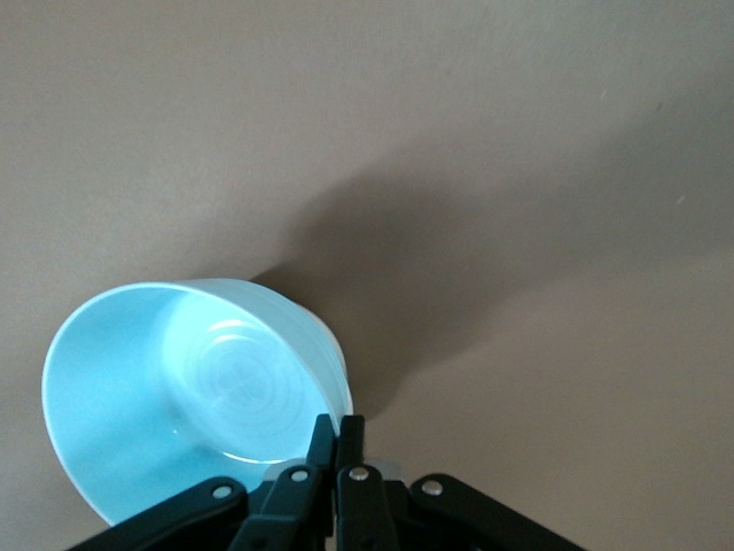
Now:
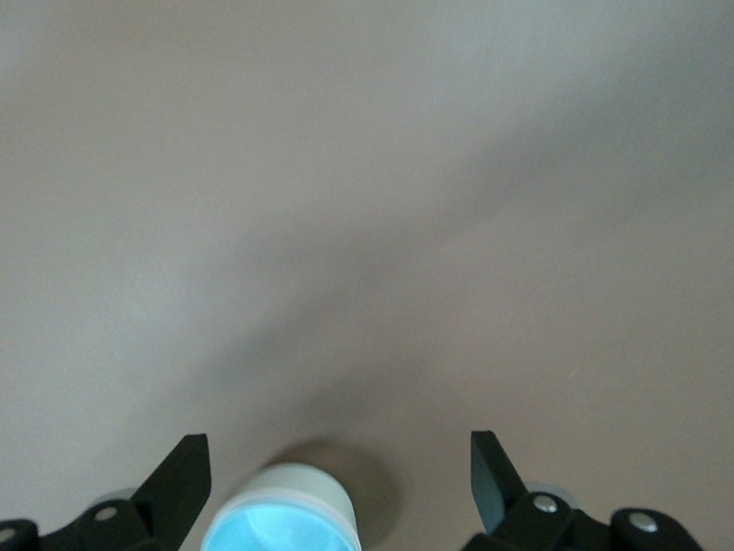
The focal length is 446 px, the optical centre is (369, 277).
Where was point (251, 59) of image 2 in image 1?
out of view
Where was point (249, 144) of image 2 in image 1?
out of view
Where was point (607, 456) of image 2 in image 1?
[690, 336]
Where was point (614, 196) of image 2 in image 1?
out of view
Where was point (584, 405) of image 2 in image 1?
[673, 258]
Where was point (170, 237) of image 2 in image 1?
out of view
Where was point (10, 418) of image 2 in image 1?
out of view
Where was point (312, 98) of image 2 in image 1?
out of view
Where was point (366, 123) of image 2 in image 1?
out of view
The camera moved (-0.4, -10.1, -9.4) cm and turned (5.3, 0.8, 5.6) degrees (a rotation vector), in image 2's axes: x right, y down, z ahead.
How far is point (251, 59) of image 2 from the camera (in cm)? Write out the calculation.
In image 1: out of view, so can't triangulate
Estimated depth ≈ 28.1 cm
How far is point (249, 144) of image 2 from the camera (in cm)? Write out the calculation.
In image 1: out of view, so can't triangulate
Estimated depth ≈ 29.6 cm
